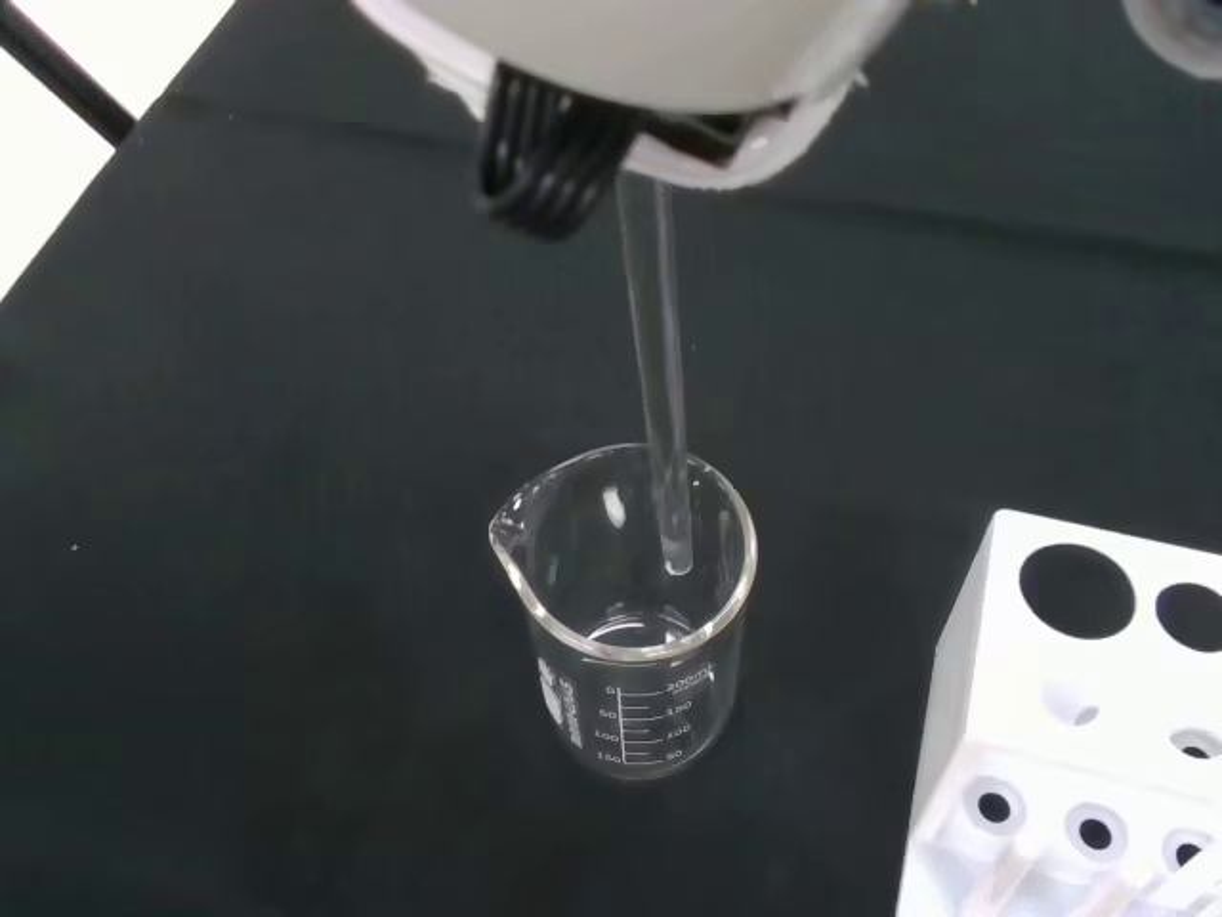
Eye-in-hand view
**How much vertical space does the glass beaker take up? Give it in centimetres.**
9.7 centimetres

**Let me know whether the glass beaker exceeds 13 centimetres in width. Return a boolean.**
False

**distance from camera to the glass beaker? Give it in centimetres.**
30.3 centimetres

